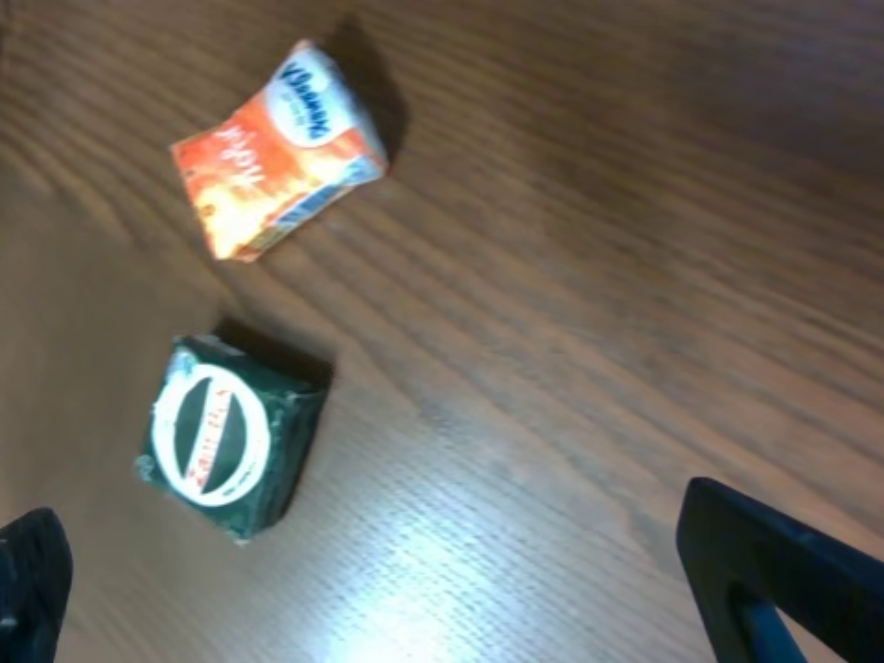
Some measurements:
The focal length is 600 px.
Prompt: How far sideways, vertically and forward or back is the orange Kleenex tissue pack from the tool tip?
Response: 3.2cm to the left, 3.4cm up, 15.1cm forward

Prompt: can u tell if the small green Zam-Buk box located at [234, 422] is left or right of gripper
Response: left

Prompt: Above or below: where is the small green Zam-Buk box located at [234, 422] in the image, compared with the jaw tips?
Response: above

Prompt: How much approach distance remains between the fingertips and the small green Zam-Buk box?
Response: about 12.3cm

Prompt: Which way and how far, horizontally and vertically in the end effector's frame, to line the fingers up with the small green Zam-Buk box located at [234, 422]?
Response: 4.8cm to the left, 5.8cm down

